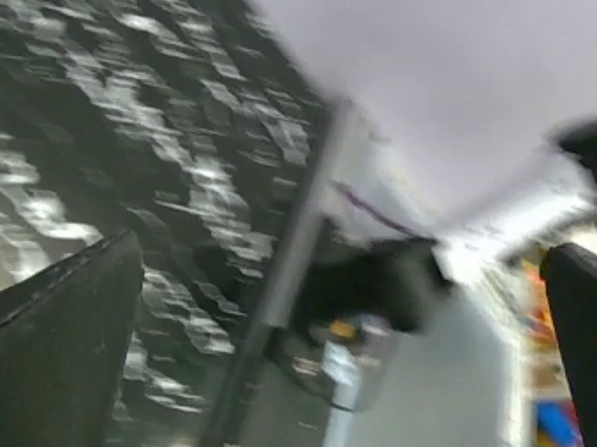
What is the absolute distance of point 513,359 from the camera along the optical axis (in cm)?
113.5

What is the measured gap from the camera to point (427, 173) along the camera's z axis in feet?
3.244

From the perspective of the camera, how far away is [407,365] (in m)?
0.855

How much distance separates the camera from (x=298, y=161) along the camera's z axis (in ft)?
2.579

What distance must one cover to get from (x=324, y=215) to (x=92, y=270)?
2.187 ft

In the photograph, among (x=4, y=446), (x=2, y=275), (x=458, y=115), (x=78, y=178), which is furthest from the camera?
(x=458, y=115)

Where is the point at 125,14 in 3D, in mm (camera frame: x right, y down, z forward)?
(-156, -190, 622)

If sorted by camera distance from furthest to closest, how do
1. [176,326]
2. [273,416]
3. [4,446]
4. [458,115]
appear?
[458,115]
[273,416]
[176,326]
[4,446]

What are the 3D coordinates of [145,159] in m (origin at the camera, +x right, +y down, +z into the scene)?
(-0.130, -0.056, 0.598)

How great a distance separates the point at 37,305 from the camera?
0.332 feet

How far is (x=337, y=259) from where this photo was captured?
701mm

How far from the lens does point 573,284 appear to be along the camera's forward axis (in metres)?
0.125

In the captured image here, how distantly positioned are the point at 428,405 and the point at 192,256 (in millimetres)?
415

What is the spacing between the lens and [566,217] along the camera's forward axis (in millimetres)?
679

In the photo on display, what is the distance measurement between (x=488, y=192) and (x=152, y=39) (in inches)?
21.89

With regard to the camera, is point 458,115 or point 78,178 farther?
point 458,115

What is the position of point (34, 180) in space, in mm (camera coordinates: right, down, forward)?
(-189, -32, 507)

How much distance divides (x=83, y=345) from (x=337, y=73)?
812 millimetres

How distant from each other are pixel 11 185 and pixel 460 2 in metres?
0.539

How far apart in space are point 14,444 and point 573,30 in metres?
0.805

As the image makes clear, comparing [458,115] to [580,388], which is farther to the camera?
[458,115]

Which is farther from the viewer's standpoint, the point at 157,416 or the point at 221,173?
the point at 221,173

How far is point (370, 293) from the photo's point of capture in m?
0.660
